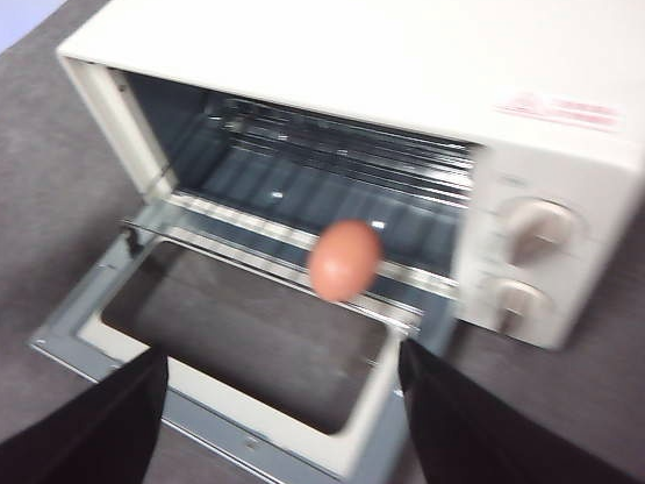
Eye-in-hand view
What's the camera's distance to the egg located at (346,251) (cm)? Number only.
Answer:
36.4
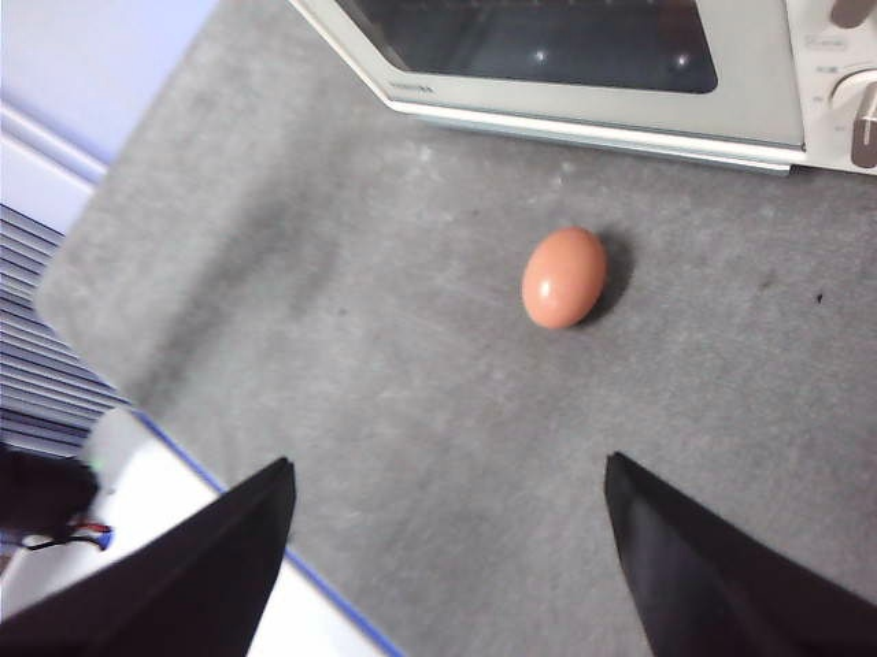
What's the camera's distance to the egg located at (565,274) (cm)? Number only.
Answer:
33.1
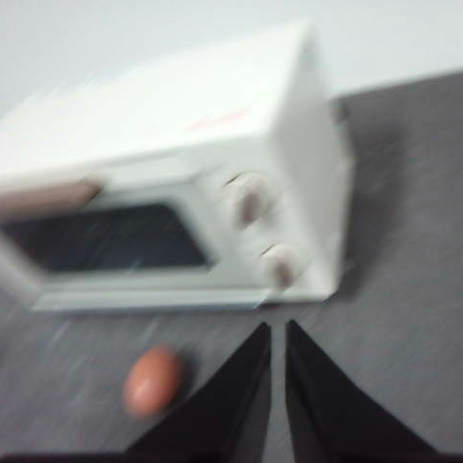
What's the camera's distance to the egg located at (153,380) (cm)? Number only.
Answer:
37.1
